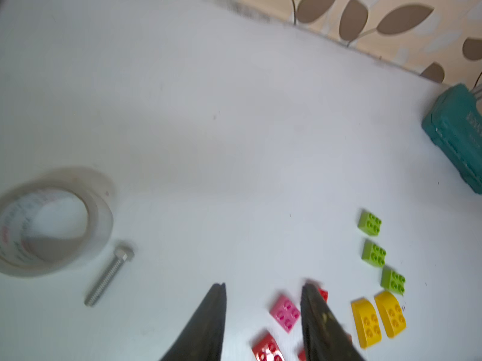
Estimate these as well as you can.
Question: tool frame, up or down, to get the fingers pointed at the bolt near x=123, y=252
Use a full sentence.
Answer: To aim directly at the bolt near x=123, y=252, the end effector must shift, in its own frame, down.

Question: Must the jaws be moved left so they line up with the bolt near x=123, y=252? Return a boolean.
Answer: true

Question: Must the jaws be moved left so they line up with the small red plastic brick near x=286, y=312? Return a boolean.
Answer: false

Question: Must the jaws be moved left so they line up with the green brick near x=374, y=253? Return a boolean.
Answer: false

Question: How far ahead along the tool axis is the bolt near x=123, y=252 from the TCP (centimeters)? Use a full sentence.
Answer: Projected onto the approach axis, the distance from the fingertips to the bolt near x=123, y=252 comes to 11.8 centimeters.

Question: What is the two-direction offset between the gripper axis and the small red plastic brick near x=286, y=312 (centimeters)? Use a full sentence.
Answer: In the tool frame, pointing the fingers straight at the small red plastic brick near x=286, y=312 calls for a shift of 3.2 centimeters right and 20.2 centimeters down.

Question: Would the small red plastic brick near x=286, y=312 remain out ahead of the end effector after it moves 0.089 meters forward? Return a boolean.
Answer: true

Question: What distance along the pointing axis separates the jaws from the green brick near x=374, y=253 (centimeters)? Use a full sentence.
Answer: In the gripper's forward direction, the gap from the tips to the green brick near x=374, y=253 measures 20.5 centimeters.

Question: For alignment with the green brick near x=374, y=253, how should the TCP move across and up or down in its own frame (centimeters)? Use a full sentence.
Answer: To line the gripper up with the green brick near x=374, y=253 in its own frame, it should move 19.8 centimeters right and 18.6 centimeters down.

